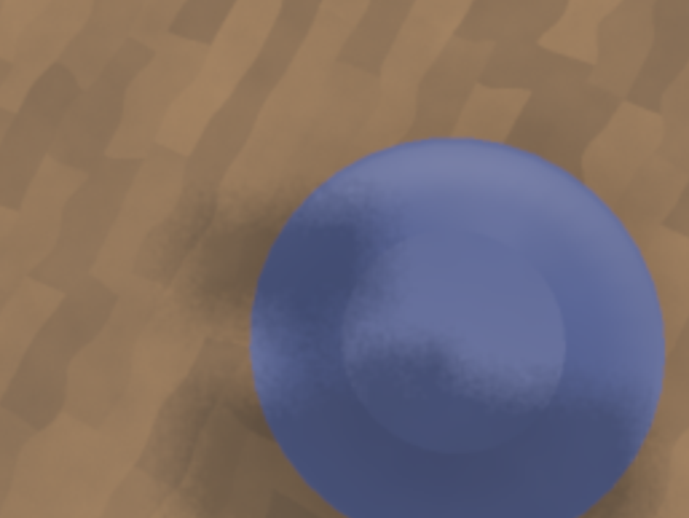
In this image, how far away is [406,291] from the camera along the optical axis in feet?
1.255

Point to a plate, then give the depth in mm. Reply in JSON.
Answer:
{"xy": [457, 344], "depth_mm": 378}

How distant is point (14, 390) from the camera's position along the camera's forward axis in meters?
0.383

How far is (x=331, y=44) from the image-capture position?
408mm

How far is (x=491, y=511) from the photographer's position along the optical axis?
0.357 meters

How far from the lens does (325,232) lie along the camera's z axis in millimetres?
379

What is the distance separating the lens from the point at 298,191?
0.395 meters
